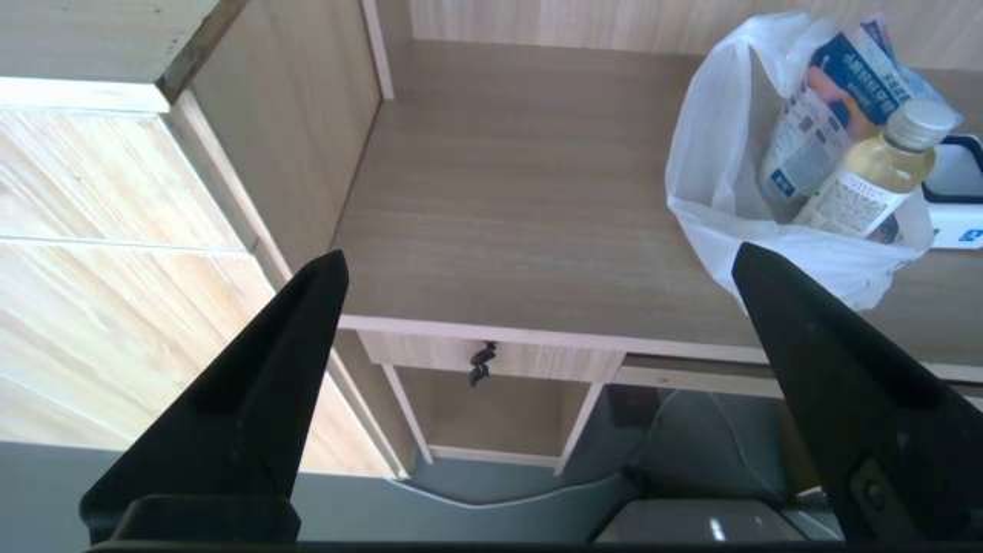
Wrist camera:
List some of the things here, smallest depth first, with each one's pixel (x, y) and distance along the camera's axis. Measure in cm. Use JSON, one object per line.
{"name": "wooden cabinet", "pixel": [166, 168], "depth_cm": 31.3}
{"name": "plastic bottle", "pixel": [879, 172], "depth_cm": 41.5}
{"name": "blue and white package", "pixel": [850, 86], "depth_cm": 48.9}
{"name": "wooden cabinet", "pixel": [509, 235], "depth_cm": 53.9}
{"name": "white plastic bag", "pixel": [731, 105], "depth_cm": 56.7}

